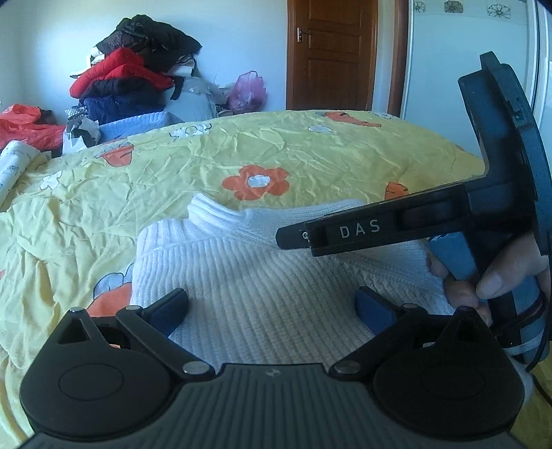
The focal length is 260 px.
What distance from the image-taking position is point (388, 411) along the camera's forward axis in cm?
4.1

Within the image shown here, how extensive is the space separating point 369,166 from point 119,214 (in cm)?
37.9

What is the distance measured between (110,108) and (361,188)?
4.771 ft

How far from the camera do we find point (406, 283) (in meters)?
0.146

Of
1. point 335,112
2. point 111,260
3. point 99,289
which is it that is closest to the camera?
point 99,289

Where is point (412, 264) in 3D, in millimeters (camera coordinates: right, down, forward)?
(96, 24, 158)

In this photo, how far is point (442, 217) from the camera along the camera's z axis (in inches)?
3.69

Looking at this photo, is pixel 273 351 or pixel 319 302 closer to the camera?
pixel 273 351

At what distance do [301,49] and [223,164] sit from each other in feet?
6.890

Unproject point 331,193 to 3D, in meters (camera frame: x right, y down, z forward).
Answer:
(0.077, -0.047, 0.330)

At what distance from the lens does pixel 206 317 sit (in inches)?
5.15

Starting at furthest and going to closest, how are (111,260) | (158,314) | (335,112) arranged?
(335,112), (111,260), (158,314)

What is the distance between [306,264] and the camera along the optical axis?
16.3 centimetres

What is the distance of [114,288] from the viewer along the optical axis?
0.196 meters

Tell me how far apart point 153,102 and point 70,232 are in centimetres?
141.1

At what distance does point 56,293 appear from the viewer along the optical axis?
0.185m

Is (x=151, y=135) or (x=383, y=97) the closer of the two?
(x=151, y=135)

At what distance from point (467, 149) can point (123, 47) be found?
191.9 centimetres

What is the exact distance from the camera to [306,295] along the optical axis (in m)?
0.143

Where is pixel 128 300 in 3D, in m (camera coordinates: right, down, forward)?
(-0.121, 0.059, 0.188)

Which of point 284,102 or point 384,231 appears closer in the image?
point 384,231

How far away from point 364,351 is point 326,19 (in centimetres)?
254.5

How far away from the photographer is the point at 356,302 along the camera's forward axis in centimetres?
13.1
